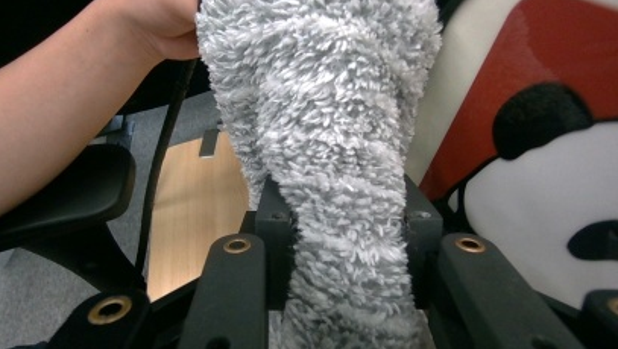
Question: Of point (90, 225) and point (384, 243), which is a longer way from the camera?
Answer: Point (90, 225)

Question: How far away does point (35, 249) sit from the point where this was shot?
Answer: 0.333 m

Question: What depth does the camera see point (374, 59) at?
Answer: 0.075 m

